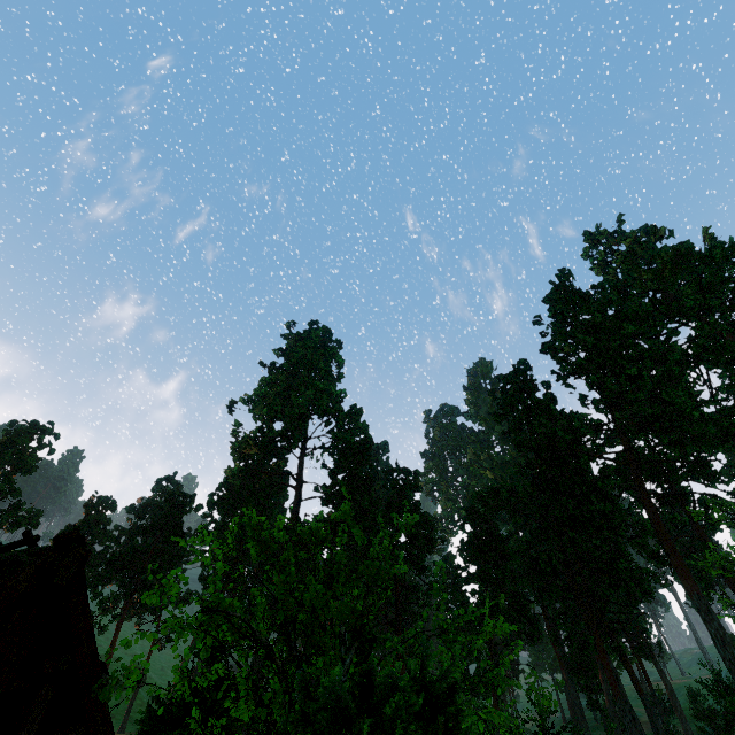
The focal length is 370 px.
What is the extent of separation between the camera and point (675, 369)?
2864 centimetres

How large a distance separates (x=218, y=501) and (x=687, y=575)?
49023 mm

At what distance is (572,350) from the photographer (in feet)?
108

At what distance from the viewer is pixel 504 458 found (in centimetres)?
6644

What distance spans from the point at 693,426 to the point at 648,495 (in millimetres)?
6449

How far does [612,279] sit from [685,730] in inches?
2253

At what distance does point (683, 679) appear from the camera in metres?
74.5

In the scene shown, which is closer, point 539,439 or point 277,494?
point 539,439

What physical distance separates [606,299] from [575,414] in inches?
491

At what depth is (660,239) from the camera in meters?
43.0

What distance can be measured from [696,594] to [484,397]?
5528 cm

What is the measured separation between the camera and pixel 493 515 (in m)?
40.0

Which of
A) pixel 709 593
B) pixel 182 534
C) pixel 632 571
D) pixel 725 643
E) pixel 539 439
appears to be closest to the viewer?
pixel 725 643

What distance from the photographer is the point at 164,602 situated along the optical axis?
18.9 ft

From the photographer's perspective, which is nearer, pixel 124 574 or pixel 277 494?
pixel 124 574

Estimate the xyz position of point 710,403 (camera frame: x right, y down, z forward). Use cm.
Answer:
(2645, 279, 2836)

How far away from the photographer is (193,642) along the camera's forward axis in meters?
44.9

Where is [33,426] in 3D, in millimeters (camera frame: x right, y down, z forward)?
(-45930, 8142, 50594)

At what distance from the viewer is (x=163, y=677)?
73.2 metres

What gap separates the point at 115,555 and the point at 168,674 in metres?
57.4

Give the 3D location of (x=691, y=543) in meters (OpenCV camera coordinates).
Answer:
(46.15, 25.08, 52.28)

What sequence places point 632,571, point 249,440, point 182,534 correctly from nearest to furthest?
point 632,571, point 249,440, point 182,534

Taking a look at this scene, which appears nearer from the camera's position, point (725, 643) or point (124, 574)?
point (725, 643)
